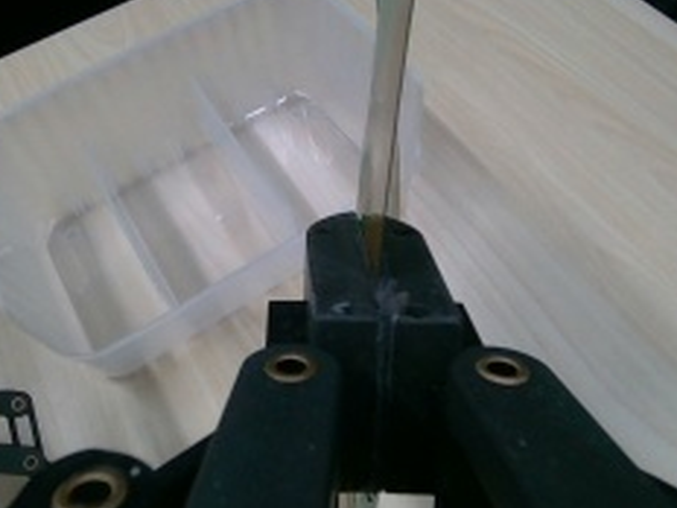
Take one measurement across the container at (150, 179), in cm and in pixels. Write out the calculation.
Physical size ≈ 16.4 cm
Opposite edges: (125, 50), (252, 303)
Apparent size = √((252 − 125)² + (303 − 50)²) = 283 px
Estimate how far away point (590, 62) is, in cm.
44.8
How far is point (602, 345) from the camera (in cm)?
33.6
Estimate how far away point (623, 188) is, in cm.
38.8
